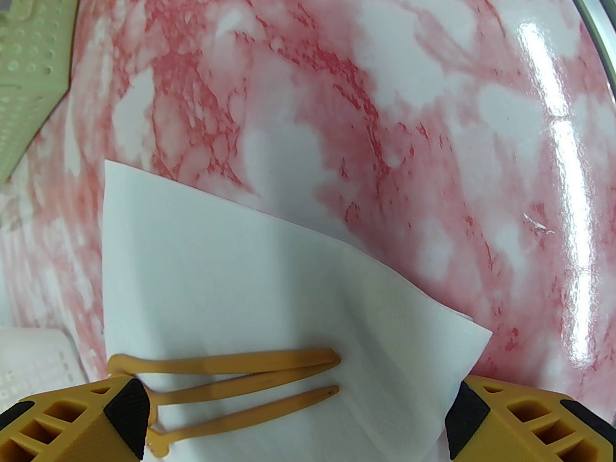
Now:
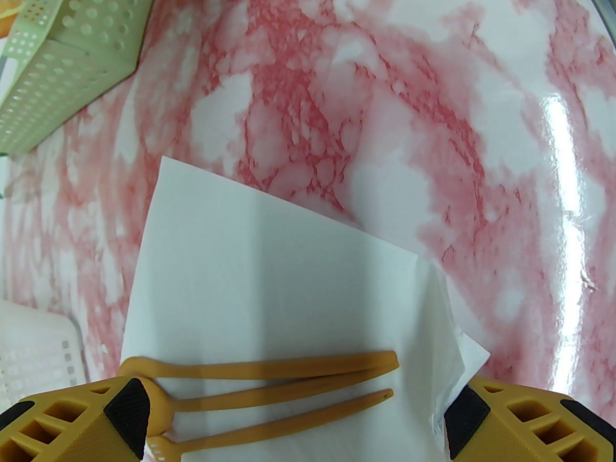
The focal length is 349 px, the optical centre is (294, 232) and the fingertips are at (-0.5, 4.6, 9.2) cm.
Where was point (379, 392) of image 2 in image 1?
[324, 388]
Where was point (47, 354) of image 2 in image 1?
[47, 367]
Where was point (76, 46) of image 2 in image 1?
[7, 84]
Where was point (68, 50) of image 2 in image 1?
[1, 90]
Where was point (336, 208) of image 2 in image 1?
[235, 183]
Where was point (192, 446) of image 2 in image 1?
[176, 436]
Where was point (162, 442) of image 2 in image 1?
[150, 434]
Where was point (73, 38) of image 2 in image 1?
[2, 78]
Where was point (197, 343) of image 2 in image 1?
[160, 337]
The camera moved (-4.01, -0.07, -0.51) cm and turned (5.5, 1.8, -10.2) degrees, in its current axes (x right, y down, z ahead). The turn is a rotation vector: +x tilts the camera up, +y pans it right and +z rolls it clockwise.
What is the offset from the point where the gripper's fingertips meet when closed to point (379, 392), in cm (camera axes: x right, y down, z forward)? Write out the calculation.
In image 1: (324, 388)
Lens distortion: too large to triangulate
Depth: about 12.0 cm
Right of the camera: about 3.3 cm
Down from the camera: about 6.2 cm
From the fingertips = (right, down, depth) - fingertips = (3.3, 6.2, 12.0) - (-0.5, 4.6, 9.2) = (3.8, 1.6, 2.8) cm
Between the fingers? no
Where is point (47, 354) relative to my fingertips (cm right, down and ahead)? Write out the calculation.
In image 1: (47, 367)
Lens distortion: too large to triangulate
Depth: about 18.9 cm
Right of the camera: about -18.1 cm
Down from the camera: about 9.0 cm
From the fingertips = (right, down, depth) - fingertips = (-18.1, 9.0, 18.9) - (-0.5, 4.6, 9.2) = (-17.6, 4.4, 9.7) cm
Between the fingers? no
